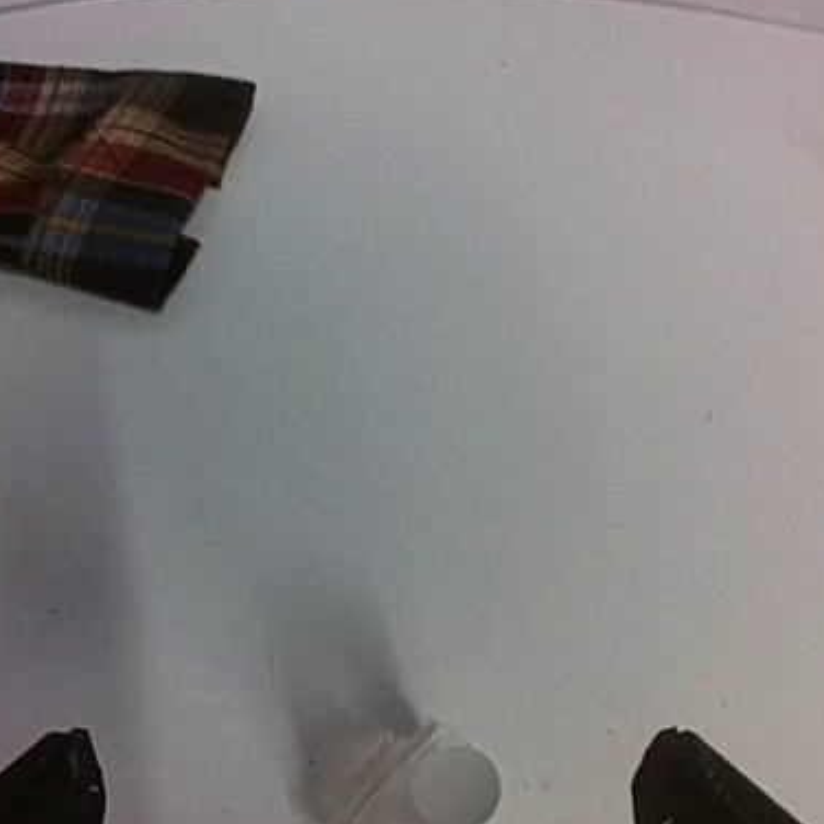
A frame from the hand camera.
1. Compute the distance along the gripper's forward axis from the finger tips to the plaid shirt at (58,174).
Roughly 18.9 cm
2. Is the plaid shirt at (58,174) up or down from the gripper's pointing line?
Up
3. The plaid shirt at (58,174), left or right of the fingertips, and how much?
Left by 11.5 cm
